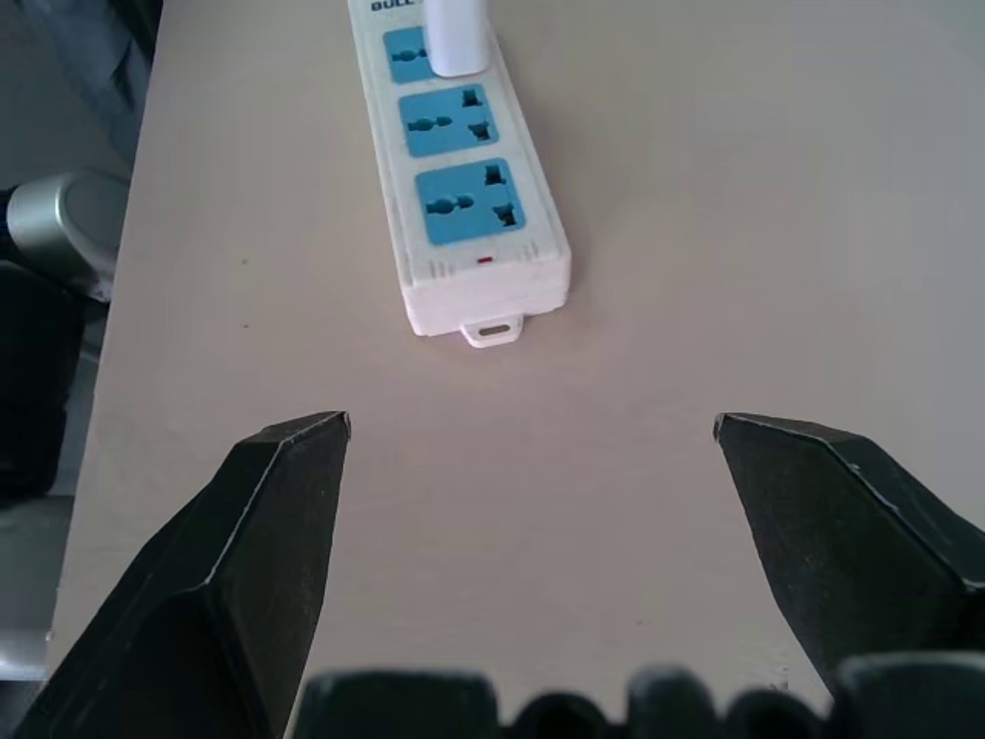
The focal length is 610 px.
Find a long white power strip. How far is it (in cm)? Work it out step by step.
Pixel: (477, 231)
Edge pixels: (382, 180), (535, 152)
Size in pixels = sqrt((535 - 382)^2 + (180 - 152)^2) = 156 px
True size: about 5.6 cm
Distance from the camera = focal length * true size / size in pixels = 610 * 5.6 / 156 = 21.9 cm
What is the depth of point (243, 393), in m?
0.219
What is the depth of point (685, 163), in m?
0.266
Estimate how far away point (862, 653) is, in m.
0.069
